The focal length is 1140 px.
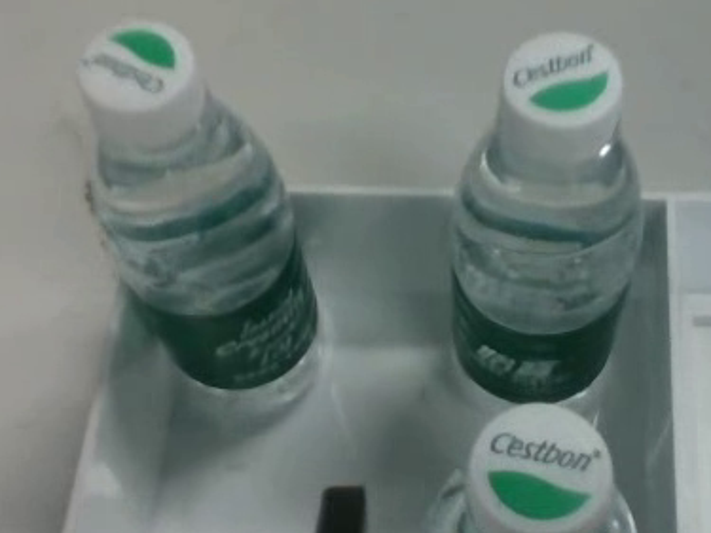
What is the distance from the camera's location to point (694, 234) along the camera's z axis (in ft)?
1.342

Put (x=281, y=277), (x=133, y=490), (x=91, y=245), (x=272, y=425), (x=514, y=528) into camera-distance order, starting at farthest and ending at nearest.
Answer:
(x=91, y=245)
(x=272, y=425)
(x=133, y=490)
(x=281, y=277)
(x=514, y=528)

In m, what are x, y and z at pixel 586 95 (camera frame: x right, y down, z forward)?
(0.059, -0.043, 0.290)

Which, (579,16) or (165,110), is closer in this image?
(165,110)

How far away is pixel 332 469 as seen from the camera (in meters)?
0.446

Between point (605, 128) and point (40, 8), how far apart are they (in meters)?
0.378

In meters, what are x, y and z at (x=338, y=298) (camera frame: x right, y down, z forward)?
(-0.007, 0.014, 0.482)

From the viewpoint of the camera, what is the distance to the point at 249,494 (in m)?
0.445

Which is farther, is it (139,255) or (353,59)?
(353,59)

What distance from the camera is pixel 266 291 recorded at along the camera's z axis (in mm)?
382

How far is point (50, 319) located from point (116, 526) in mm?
125

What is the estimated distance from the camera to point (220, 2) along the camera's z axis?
1.894ft

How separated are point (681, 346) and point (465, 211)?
0.302ft

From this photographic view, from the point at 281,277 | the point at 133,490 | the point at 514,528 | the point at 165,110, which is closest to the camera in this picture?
the point at 514,528

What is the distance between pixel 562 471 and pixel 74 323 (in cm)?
30.0

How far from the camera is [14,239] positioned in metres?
0.520

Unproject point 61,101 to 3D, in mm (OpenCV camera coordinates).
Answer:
(-138, -77, 557)

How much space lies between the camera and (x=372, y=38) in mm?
555

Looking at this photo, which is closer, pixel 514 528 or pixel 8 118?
pixel 514 528

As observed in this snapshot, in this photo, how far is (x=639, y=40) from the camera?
1.762 ft

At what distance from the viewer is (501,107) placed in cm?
29.9

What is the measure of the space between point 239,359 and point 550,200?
14.1 centimetres
